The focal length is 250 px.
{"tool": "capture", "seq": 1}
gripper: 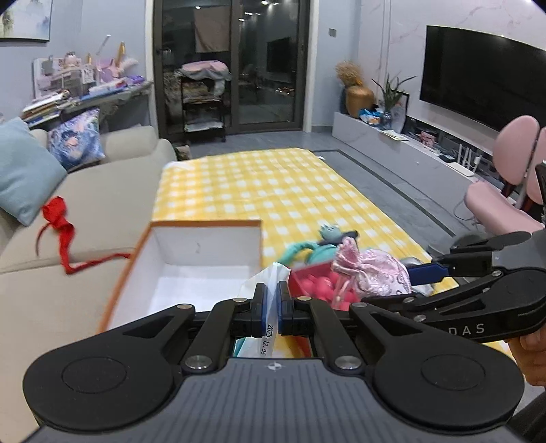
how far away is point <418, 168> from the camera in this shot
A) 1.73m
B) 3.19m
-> A) 1.73m
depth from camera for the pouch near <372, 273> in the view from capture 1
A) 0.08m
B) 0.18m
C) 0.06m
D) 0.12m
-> B) 0.18m
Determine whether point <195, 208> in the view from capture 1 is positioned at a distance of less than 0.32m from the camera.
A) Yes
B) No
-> B) No
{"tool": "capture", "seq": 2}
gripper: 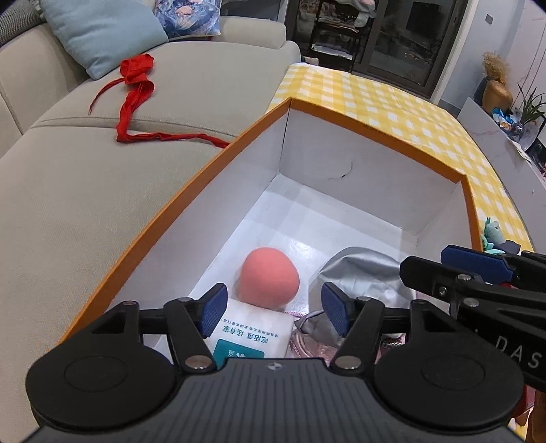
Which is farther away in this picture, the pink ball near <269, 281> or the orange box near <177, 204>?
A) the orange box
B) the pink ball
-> B) the pink ball
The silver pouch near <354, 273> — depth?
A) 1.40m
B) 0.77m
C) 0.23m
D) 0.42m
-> C) 0.23m
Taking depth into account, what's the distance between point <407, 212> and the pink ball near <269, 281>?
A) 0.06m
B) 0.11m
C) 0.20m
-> C) 0.20m
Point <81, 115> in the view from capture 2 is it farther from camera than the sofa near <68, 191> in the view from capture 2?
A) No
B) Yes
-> B) Yes
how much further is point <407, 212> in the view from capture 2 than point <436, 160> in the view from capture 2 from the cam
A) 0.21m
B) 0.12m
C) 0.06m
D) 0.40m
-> C) 0.06m
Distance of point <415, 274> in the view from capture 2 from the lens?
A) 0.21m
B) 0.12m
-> B) 0.12m
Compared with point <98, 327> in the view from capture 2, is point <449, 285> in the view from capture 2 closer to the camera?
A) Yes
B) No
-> B) No
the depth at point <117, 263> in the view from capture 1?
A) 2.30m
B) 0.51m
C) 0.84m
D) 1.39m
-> B) 0.51m
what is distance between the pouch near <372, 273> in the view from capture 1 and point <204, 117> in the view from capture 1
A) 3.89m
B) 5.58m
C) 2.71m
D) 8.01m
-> C) 2.71m
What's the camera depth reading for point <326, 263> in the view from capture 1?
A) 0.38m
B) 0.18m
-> A) 0.38m
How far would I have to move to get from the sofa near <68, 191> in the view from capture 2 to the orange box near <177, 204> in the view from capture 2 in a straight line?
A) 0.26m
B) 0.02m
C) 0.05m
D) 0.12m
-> A) 0.26m
